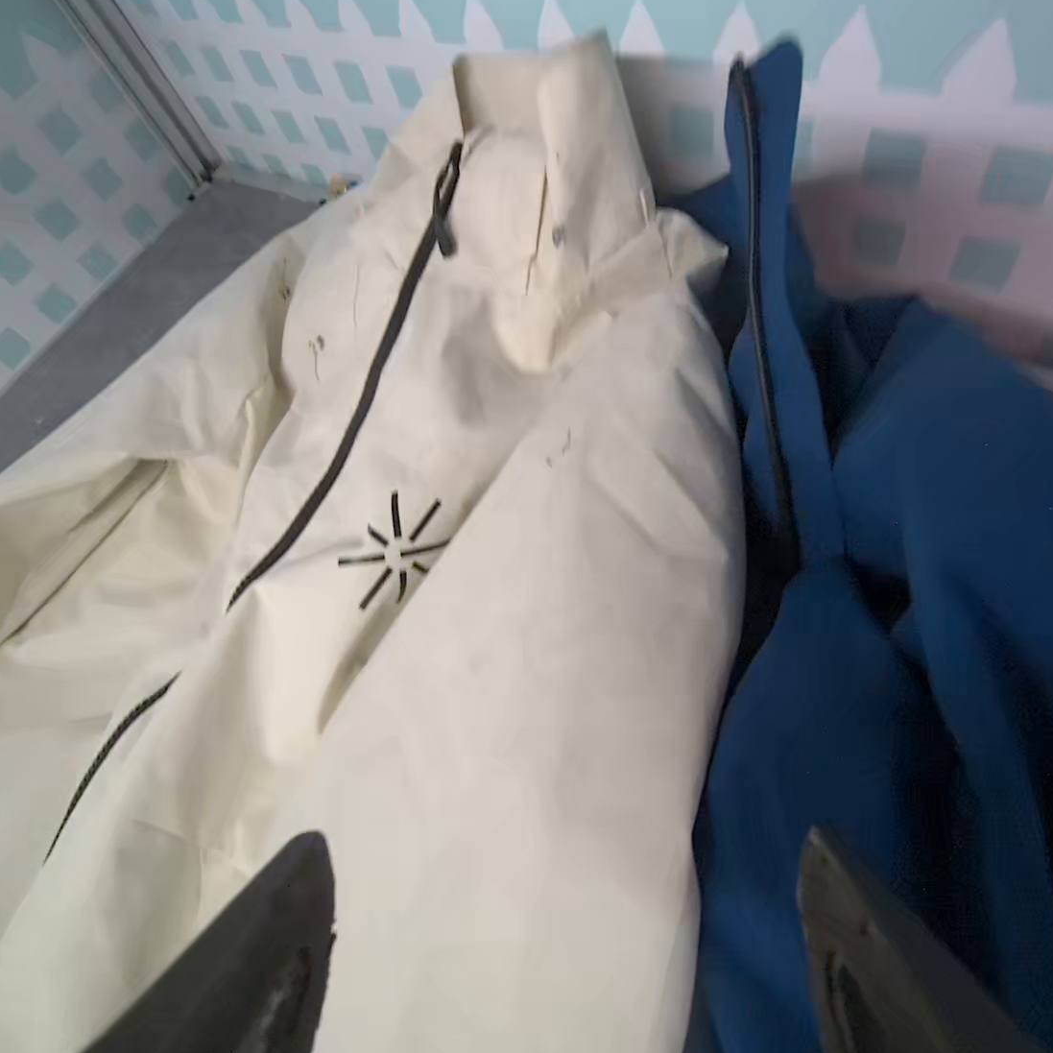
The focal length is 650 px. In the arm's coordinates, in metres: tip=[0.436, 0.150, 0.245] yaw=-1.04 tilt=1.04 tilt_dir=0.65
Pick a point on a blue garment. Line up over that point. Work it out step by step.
Blue garment: pixel (959, 574)
Spot straight below the gripper: (636, 915)
Gap right in the picture: about 0.077 m
Gap up in the picture: about 0.057 m
Picture right, in the arm's axes = (cos(yaw), sin(yaw)) = (cos(-1.04), sin(-1.04)) = (0.506, -0.862)
Picture up, in the arm's axes = (-sin(yaw), cos(yaw)) = (0.862, 0.506)
Move = gap right * picture right + gap up * picture up = 0.077 * (0.506, -0.862) + 0.057 * (0.862, 0.506) = (0.088, -0.038) m
Goal = tip + move = (0.436, 0.150) + (0.088, -0.038) = (0.524, 0.112) m
Length of the move = sqrt(0.088^2 + (-0.038)^2) = 0.096 m
Already lined up (within 0.02 m)? 0.096 >= 0.02, so no
